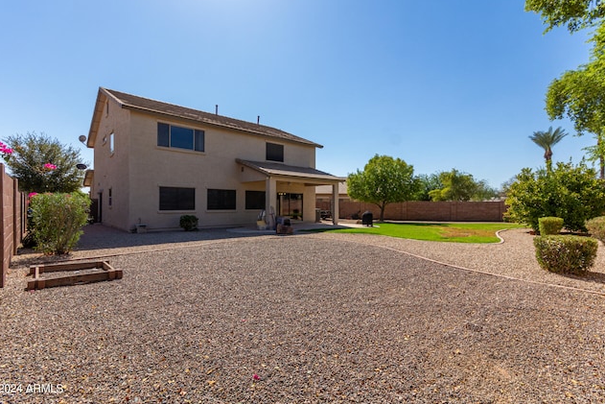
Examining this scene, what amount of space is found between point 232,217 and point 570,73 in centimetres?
2064

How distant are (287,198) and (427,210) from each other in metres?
16.0

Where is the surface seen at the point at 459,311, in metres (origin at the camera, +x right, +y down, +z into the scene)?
(2.50, 1.73, 4.63)

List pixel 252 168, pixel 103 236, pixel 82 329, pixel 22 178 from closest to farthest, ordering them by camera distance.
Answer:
pixel 82 329, pixel 103 236, pixel 252 168, pixel 22 178

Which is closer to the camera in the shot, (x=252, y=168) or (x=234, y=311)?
(x=234, y=311)

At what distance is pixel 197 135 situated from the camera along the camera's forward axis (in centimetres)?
1715

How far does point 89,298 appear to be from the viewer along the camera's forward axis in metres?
4.83

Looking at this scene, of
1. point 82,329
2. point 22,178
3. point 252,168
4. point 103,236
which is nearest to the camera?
point 82,329

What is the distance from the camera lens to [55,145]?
23.8 metres

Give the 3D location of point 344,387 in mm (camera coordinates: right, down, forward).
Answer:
(387, 1695, 2674)

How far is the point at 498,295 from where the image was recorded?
542 cm

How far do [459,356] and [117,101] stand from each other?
17620mm

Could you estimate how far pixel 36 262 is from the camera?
7588 mm

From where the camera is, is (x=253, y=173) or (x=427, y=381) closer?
(x=427, y=381)

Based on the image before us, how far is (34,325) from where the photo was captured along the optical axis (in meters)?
3.76

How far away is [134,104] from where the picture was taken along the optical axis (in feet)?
50.9

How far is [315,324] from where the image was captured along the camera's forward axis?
4.00 m

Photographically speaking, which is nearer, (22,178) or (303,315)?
(303,315)

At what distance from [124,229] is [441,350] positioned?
1636 centimetres

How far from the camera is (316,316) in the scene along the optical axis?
4305 millimetres

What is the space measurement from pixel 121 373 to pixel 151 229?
45.6ft

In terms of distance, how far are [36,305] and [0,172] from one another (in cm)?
248

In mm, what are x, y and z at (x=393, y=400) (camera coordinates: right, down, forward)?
(782, 1703, 2503)
